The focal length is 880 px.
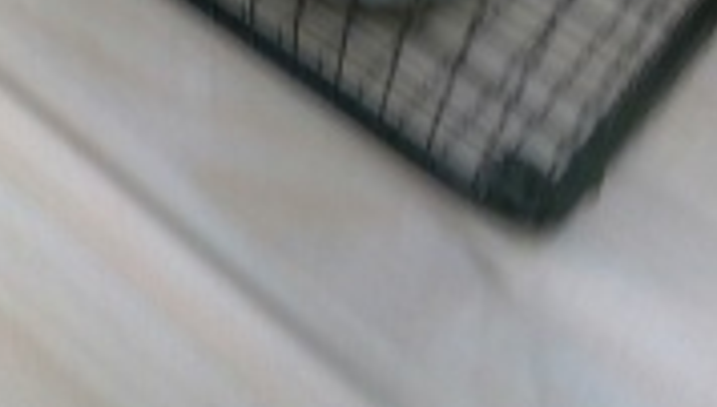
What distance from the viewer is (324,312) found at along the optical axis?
196 mm

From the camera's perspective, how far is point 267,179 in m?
0.210

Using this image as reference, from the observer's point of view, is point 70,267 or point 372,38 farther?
point 372,38

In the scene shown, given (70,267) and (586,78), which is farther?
(586,78)

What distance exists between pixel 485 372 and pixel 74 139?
11.0 centimetres

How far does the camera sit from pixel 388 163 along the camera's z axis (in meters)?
0.216

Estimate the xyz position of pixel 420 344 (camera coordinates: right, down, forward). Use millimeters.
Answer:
(13, 31, 196)

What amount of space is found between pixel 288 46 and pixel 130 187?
0.054m

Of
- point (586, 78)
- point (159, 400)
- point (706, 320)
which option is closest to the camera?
point (159, 400)

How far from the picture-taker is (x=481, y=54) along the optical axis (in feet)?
0.761

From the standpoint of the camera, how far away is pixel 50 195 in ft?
0.657

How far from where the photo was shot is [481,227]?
0.211 metres

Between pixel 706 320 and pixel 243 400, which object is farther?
pixel 706 320

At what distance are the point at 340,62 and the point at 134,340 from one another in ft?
0.284

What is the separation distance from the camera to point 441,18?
0.775ft

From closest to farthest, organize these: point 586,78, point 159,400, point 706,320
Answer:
1. point 159,400
2. point 706,320
3. point 586,78

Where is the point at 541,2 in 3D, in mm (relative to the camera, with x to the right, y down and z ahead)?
(48, -54, 242)

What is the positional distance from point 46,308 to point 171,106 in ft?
0.194

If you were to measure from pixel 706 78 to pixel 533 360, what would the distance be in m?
0.095

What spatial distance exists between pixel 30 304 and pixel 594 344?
0.410ft

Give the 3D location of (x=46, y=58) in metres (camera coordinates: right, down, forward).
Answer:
(-0.081, -0.038, 0.217)

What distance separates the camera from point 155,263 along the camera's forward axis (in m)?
0.196

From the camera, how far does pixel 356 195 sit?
21.1cm
